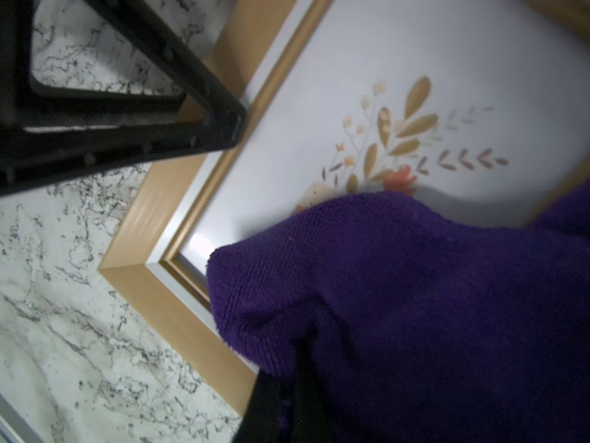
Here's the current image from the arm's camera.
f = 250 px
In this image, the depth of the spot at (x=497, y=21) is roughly 8 centimetres.
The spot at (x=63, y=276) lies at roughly 14 centimetres from the camera.
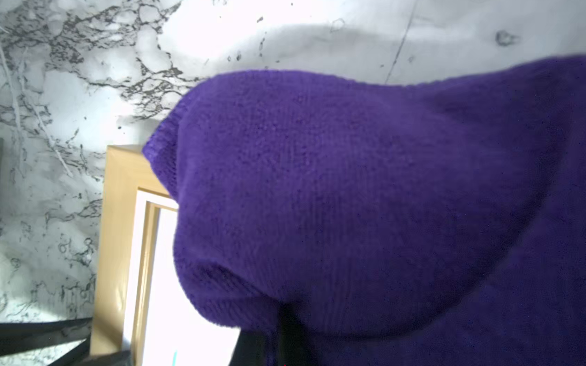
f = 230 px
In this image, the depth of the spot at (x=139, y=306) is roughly 12 centimetres.
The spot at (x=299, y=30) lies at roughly 10 centimetres from the camera.
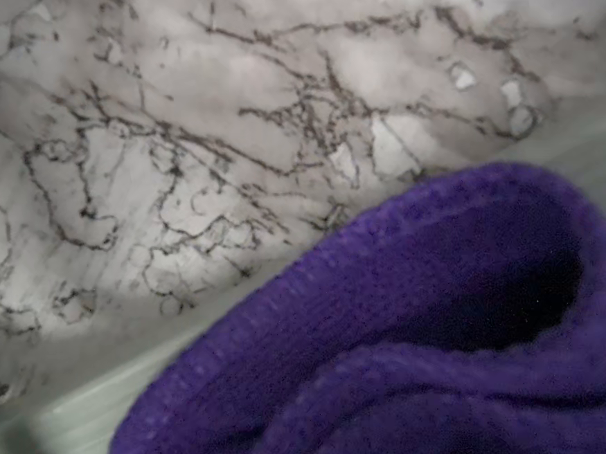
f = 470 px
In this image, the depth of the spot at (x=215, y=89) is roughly 10 centimetres.
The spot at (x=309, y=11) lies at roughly 9 centimetres from the camera.
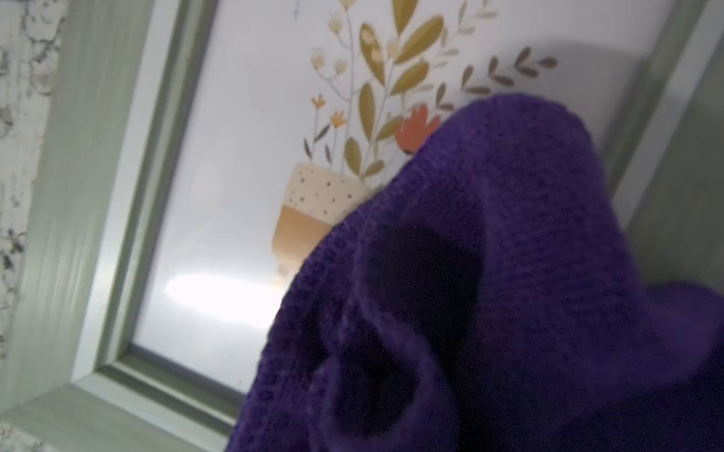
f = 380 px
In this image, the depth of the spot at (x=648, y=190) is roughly 7 centimetres.
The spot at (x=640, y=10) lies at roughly 7 centimetres from the camera.
